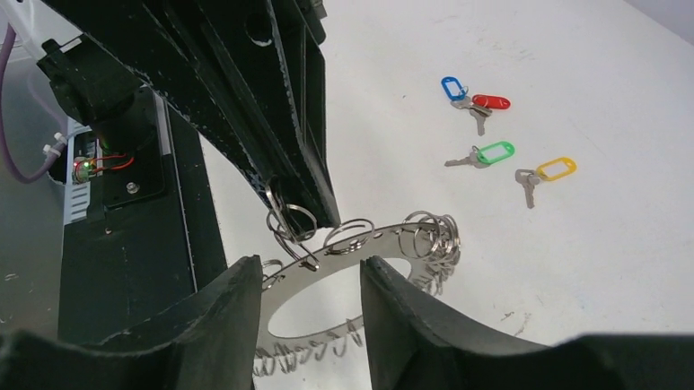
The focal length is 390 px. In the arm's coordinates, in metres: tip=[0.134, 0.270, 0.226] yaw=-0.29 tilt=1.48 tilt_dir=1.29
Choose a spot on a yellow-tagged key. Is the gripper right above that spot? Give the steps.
Yellow-tagged key: at (560, 168)
Going straight down, the gripper lands at: (328, 383)
Error right in the picture ≈ 0.273 m
Error up in the picture ≈ 0.229 m
Picture right, in the arm's axes = (cos(yaw), sin(yaw)) = (cos(-0.29), sin(-0.29)) = (0.958, -0.286)
Picture up, in the arm's axes = (-sin(yaw), cos(yaw)) = (0.286, 0.958)
Move = error right × picture right + error up × picture up = 0.273 × (0.958, -0.286) + 0.229 × (0.286, 0.958) = (0.327, 0.141) m
Goal = tip + move = (0.134, 0.270) + (0.327, 0.141) = (0.461, 0.411) m
Length of the move = √(0.327² + 0.141²) = 0.356 m
Lined up (within 0.02 m)? 0.356 ≥ 0.02, so no
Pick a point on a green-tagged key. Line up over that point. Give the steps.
Green-tagged key: at (494, 152)
Going straight down, the gripper lands at: (328, 383)
Error right in the picture ≈ 0.203 m
Error up in the picture ≈ 0.255 m
Picture right, in the arm's axes = (cos(yaw), sin(yaw)) = (cos(-0.29), sin(-0.29)) = (0.958, -0.286)
Picture up, in the arm's axes = (-sin(yaw), cos(yaw)) = (0.286, 0.958)
Move = error right × picture right + error up × picture up = 0.203 × (0.958, -0.286) + 0.255 × (0.286, 0.958) = (0.267, 0.186) m
Goal = tip + move = (0.134, 0.270) + (0.267, 0.186) = (0.401, 0.456) m
Length of the move = √(0.267² + 0.186²) = 0.325 m
Lined up to begin with (within 0.02 m)? 0.325 ≥ 0.02, so no
